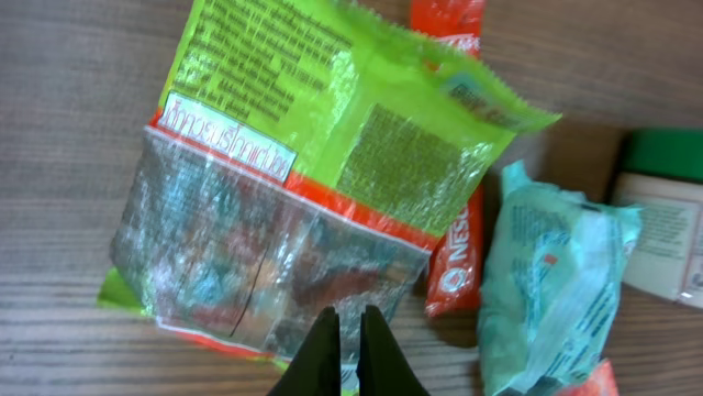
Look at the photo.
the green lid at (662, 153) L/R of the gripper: right
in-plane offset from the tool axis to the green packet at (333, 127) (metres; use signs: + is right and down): -0.007, -0.036
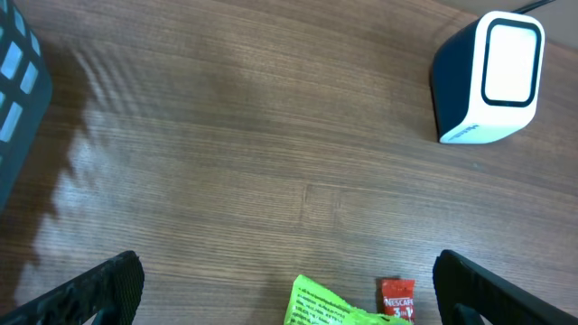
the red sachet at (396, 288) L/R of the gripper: right
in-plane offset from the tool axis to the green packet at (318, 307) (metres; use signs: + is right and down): 0.024, 0.145
